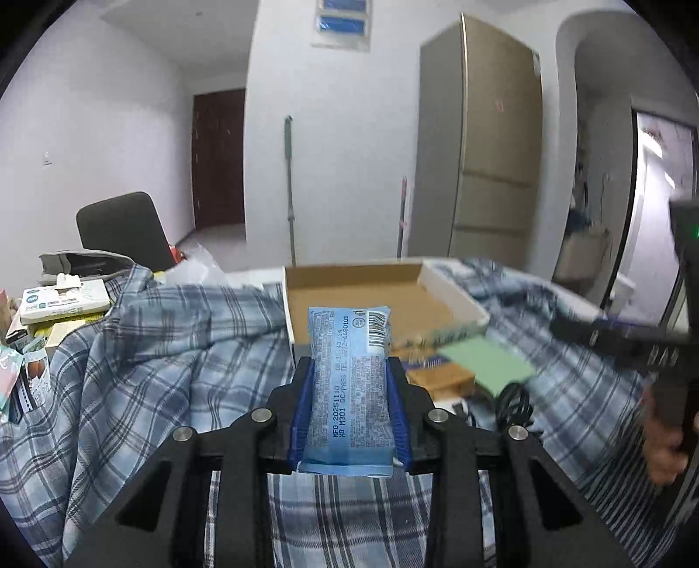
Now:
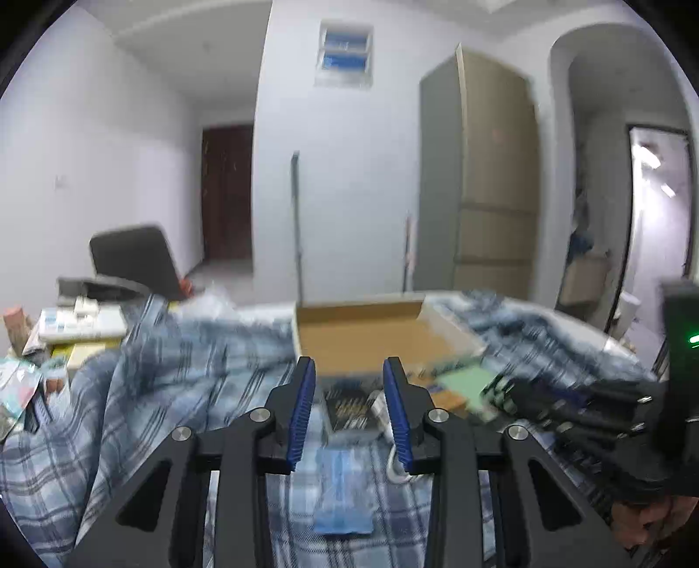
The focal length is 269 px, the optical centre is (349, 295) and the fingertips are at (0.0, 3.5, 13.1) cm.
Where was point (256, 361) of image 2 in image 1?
[243, 330]
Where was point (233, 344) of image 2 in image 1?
[218, 312]
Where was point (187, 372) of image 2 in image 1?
[169, 344]
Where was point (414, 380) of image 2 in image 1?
[415, 354]
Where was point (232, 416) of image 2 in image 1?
[216, 390]
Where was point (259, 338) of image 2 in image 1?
[246, 305]
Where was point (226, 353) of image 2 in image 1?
[210, 322]
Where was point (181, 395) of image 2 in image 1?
[163, 369]
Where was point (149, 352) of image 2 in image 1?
[128, 325]
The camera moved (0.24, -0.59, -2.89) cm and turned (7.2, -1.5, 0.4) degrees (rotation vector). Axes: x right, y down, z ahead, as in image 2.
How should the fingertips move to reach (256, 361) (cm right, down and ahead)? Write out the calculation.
In image 1: (243, 330)
Lens distortion: small
Corrected for the turn = (243, 330) rotated by (-7.2, 1.5, -0.4) degrees = (249, 365)
Parallax in x = 249 - 256 = -7 px, too small to triangulate
Depth by eye: about 32.5 cm
Right of the camera: about -11.9 cm
Down from the camera: about 8.5 cm
Offset = (right, down, depth) - fingertips = (-11.9, 8.5, 32.5) - (0.0, 3.5, 13.1) = (-11.9, 5.0, 19.4) cm
Would closing now pinch that exact spot? no
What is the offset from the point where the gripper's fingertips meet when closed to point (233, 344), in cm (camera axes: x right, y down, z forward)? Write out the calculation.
In image 1: (218, 312)
Lens distortion: small
Corrected for the turn = (218, 312) rotated by (-7.2, 1.5, -0.4) degrees = (225, 347)
Parallax in x = 225 - 233 = -8 px, too small to triangulate
Depth by eye: about 33.1 cm
Right of the camera: about -15.4 cm
Down from the camera: about 6.5 cm
Offset = (right, down, depth) - fingertips = (-15.4, 6.5, 33.1) - (0.0, 3.5, 13.1) = (-15.4, 3.0, 20.0) cm
Would closing now pinch that exact spot? no
